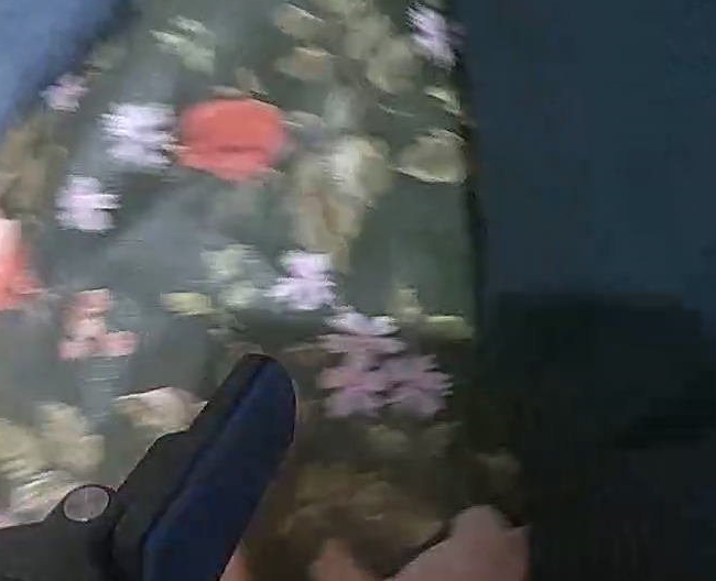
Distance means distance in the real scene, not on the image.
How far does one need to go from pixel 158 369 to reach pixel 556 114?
0.10 meters

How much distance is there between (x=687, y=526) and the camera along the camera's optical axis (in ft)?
0.36

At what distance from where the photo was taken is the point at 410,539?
0.409 ft

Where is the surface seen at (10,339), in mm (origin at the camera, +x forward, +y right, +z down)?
(138, -79, 14)

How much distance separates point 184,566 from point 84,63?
143mm

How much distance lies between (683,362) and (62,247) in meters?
0.13

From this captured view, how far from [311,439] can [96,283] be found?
0.06m

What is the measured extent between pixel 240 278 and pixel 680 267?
8.9 centimetres

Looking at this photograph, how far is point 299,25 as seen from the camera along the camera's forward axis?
0.15 meters

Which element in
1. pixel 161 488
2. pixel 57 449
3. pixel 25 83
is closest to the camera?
pixel 161 488

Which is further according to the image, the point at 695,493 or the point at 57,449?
the point at 57,449

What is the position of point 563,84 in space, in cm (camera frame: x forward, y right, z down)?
(12.2, 3.9, -4.0)

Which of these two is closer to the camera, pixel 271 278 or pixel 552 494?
pixel 552 494

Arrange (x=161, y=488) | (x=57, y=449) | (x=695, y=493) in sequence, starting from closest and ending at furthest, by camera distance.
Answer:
(x=161, y=488), (x=695, y=493), (x=57, y=449)

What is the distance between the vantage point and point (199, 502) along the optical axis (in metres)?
0.09

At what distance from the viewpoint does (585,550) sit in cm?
11.6

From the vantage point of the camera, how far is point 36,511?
0.423ft

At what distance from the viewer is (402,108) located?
0.15 meters

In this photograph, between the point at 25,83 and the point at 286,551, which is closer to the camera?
the point at 286,551

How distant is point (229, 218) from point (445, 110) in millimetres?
55

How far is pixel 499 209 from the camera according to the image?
0.13m

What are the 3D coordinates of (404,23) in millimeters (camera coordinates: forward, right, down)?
(151, 9, -62)

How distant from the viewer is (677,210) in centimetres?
11.7
